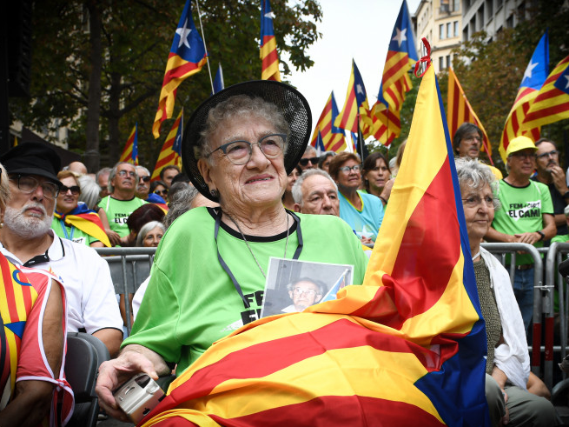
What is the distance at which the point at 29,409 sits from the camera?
246 cm

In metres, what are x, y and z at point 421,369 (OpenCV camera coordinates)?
(0.45, 0.51, 2.05)

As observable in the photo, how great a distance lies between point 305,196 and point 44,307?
2.80 meters

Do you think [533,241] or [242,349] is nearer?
[242,349]

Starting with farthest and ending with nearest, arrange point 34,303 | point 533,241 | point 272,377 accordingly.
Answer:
1. point 533,241
2. point 34,303
3. point 272,377

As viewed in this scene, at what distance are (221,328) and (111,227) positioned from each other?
5.29 meters

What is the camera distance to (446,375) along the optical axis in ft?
6.85

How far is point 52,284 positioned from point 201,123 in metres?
1.00

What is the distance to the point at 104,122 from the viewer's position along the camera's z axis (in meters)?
23.4

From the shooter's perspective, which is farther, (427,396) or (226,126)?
(226,126)

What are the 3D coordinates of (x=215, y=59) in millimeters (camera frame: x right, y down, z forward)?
(-1603, -3592, 14498)

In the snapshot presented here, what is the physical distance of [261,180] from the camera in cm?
282

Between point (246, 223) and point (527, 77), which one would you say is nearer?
point (246, 223)

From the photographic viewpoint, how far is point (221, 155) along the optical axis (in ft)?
9.38

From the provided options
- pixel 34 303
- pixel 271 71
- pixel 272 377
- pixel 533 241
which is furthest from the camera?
pixel 271 71

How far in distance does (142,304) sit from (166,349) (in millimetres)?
246

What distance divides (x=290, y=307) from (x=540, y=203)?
446 centimetres

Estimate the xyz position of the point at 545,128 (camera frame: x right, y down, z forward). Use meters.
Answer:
(7.36, -2.40, 17.41)

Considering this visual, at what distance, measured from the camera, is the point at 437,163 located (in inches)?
93.4

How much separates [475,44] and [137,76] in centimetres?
2135

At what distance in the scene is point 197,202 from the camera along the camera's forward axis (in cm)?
442

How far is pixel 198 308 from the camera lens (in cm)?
255

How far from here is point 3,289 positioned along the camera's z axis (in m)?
2.60
